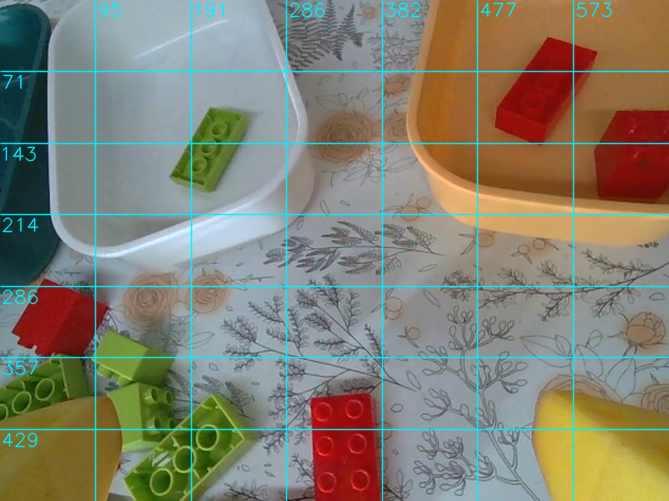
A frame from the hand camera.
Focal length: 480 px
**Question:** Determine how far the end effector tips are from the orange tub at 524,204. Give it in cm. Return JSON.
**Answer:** {"answer_cm": 16.4}

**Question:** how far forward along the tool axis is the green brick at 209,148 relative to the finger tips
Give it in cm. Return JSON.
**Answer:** {"answer_cm": 27.2}

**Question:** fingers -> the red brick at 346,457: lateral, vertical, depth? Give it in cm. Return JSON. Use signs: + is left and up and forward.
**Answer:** {"left_cm": -1.2, "up_cm": -12.2, "forward_cm": 9.4}

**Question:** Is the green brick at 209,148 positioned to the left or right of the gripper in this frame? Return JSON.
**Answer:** {"answer": "left"}

